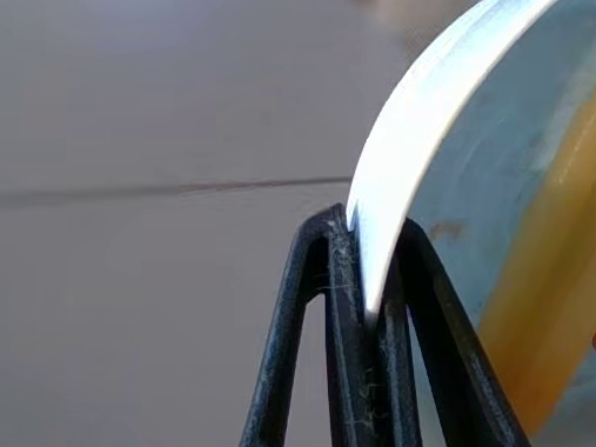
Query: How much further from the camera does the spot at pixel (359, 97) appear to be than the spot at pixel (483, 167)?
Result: 0.392 metres
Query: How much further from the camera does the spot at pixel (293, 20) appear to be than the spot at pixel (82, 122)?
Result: 0.191 metres
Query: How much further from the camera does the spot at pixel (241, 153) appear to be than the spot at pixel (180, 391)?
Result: 0.141 metres
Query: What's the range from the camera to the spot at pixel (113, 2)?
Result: 0.524 metres
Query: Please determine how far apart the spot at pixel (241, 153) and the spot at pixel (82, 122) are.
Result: 0.091 metres
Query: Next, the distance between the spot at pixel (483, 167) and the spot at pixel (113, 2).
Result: 0.418 metres
